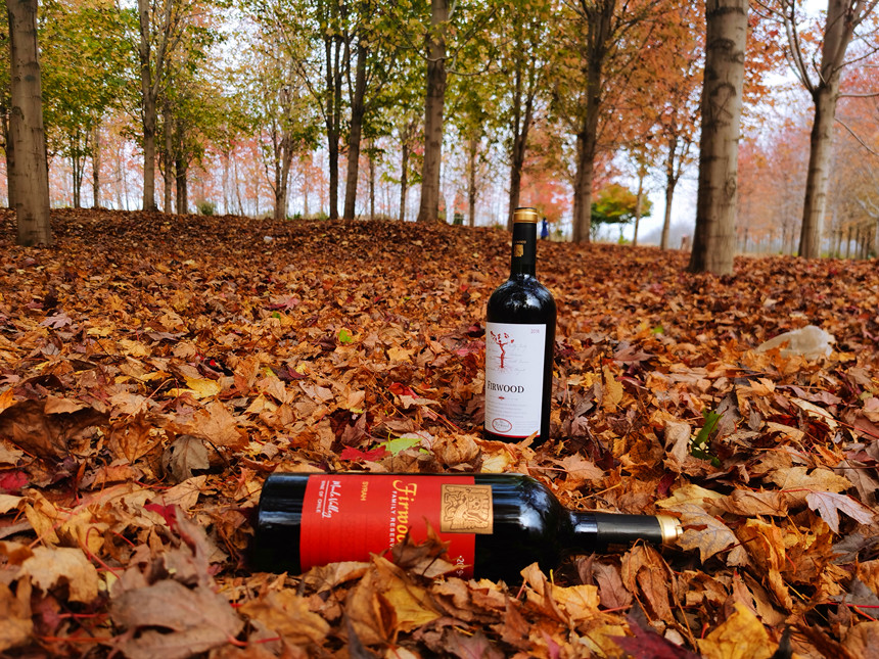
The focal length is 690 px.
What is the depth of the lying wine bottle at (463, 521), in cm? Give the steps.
Edge pixels: (255, 529), (682, 529)
Real span: about 31.4 cm
Apparent span = 682 - 255 = 427 px
Depth = focal length * real span / apparent span = 690 * 31.4 / 427 = 50.7 cm
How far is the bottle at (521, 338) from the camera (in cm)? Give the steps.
Edge pixels: (527, 206), (514, 438)
Real span: about 28.8 cm
Apparent span = sqrt((527 - 514)^2 + (438 - 206)^2) = 232 px
Depth = focal length * real span / apparent span = 690 * 28.8 / 232 = 85.7 cm
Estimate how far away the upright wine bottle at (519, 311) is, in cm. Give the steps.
Edge pixels: (528, 207), (514, 438)
Real span: about 28.7 cm
Apparent span = sqrt((528 - 514)^2 + (438 - 207)^2) = 231 px
Depth = focal length * real span / apparent span = 690 * 28.7 / 231 = 85.7 cm
